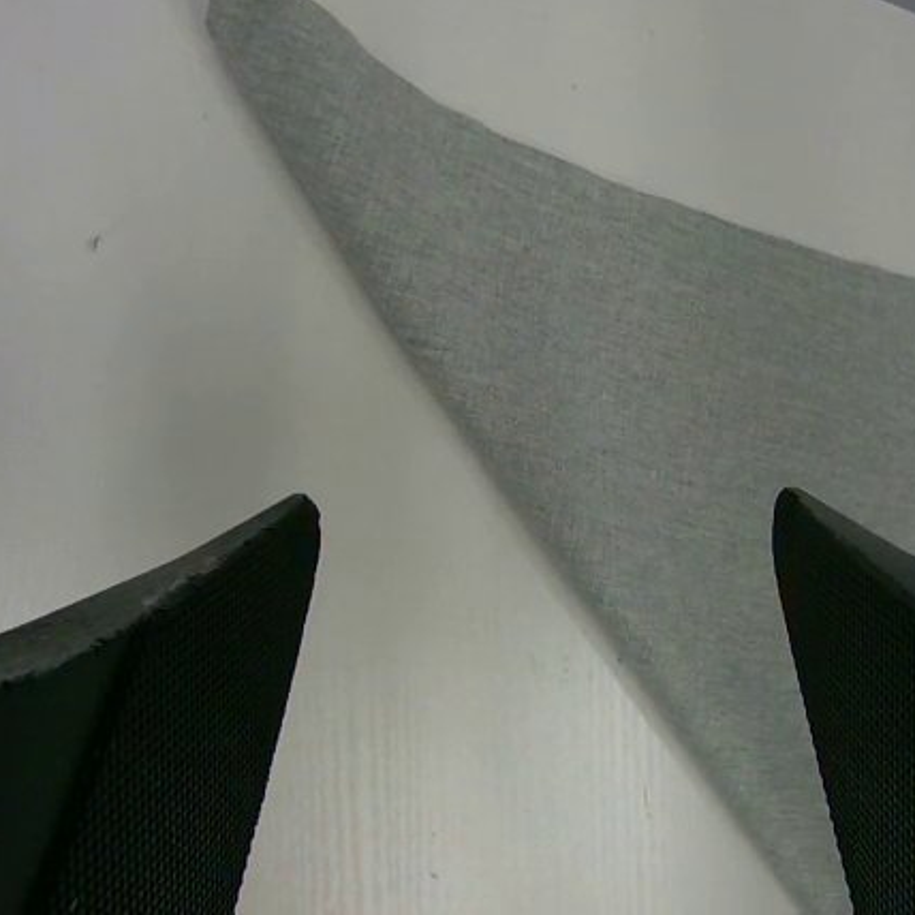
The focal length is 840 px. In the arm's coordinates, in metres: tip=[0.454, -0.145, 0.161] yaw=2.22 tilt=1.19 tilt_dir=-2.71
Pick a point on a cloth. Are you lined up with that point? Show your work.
Cloth: pixel (650, 364)
Spot straight below the gripper: (336, 563)
Error right in the picture ≈ 0.124 m
Error up in the picture ≈ 0.084 m
Picture right, in the arm's axes = (cos(yaw), sin(yaw)) = (cos(2.22), sin(2.22)) = (-0.605, 0.797)
Picture up, in the arm's axes = (-sin(yaw), cos(yaw)) = (-0.797, -0.605)
Move = error right × picture right + error up × picture up = 0.124 × (-0.605, 0.797) + 0.084 × (-0.797, -0.605) = (-0.142, 0.048) m
New position = tip + move = (0.454, -0.145) + (-0.142, 0.048) = (0.312, -0.097) m
Length of the move = √((-0.142)² + 0.048²) = 0.150 m
Lined up (within 0.02 m)? 0.150 ≥ 0.02, so no
